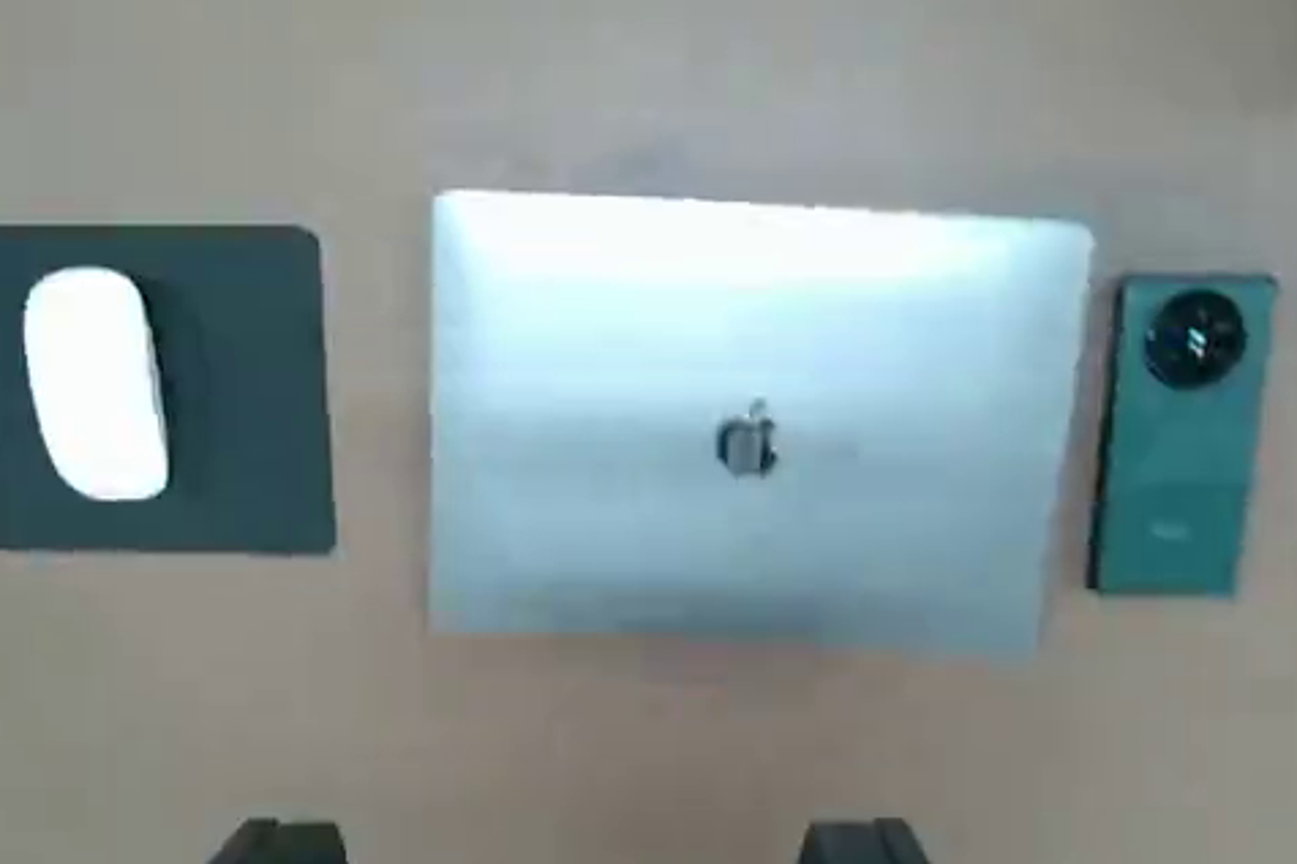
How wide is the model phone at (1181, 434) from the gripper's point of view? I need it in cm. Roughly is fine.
My estimate is 7 cm.
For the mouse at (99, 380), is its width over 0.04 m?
Yes
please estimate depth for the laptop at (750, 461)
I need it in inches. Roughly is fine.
The laptop at (750, 461) sits about 20 in away.
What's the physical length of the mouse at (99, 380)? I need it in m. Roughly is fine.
It's about 0.11 m long.
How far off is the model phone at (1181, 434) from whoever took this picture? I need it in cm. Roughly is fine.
About 50 cm.
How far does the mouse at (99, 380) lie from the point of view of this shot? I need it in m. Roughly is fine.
Around 0.51 m.
